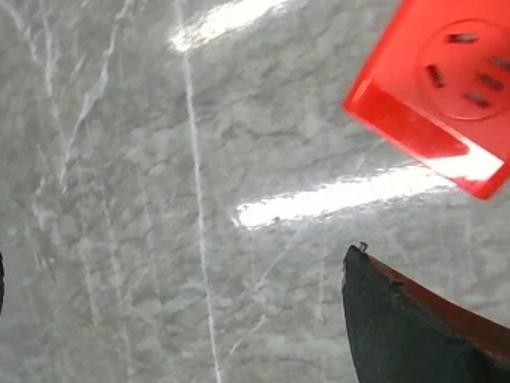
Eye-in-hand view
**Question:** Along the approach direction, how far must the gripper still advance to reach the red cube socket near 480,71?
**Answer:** approx. 5.9 cm

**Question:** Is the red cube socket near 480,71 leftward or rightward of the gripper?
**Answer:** right

